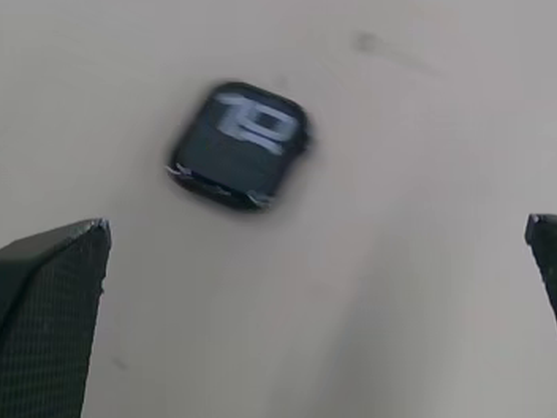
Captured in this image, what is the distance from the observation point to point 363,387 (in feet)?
0.539

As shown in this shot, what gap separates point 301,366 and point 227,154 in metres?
0.062

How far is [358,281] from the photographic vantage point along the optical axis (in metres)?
0.177

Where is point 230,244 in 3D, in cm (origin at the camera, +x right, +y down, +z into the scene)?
(-1.4, 1.0, 18.0)

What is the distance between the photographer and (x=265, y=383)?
16.3 centimetres

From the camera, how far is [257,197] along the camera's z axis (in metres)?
0.176

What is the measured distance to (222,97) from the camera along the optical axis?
186 mm

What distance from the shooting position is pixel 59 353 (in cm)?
7.8

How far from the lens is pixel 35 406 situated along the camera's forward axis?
0.070 meters

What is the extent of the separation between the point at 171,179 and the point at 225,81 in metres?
0.034

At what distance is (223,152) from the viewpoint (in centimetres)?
17.9

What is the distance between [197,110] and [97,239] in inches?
3.75

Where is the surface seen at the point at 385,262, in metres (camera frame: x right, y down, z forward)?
(0.030, 0.015, 0.179)

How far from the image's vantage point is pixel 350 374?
16.6cm

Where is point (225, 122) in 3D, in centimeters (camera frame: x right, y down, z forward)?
(-1.6, -2.5, 18.3)
